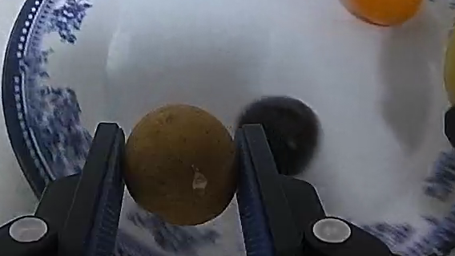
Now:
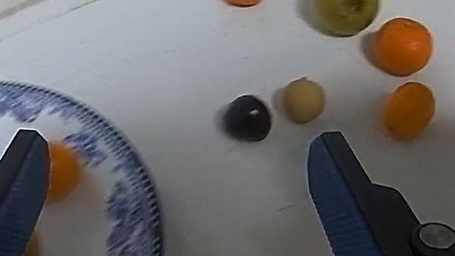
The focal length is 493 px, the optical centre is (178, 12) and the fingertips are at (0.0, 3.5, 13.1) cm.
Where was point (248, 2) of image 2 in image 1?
out of view
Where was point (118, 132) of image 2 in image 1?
out of view
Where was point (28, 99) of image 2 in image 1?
out of view
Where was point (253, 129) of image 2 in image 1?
out of view
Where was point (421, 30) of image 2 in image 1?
out of view
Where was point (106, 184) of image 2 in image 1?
[445, 19]
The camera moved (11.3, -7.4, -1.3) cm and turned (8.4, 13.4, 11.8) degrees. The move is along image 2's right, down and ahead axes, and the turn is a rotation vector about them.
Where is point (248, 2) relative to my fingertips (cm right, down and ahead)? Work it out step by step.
In image 1: out of view, so can't triangulate
Depth: about 37.5 cm
Right of the camera = (x - centre x) * depth / focal length = (248 - 178) * 37.5 / 493 = 5.3 cm
Down from the camera = (y - centre y) * depth / focal length = (2 - 12) * 37.5 / 493 = -0.8 cm
Offset = (right, down, depth) - fingertips = (5.3, -0.8, 37.5) - (0.0, 3.5, 13.1) = (5.3, -4.3, 24.4) cm
Between the fingers? no
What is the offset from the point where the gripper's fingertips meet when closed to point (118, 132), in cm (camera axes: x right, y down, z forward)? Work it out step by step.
In image 1: out of view, so can't triangulate
Depth: about 26.9 cm
Right of the camera: about -3.4 cm
Down from the camera: about 6.7 cm
Offset = (right, down, depth) - fingertips = (-3.4, 6.7, 26.9) - (0.0, 3.5, 13.1) = (-3.4, 3.2, 13.8) cm
Between the fingers? no
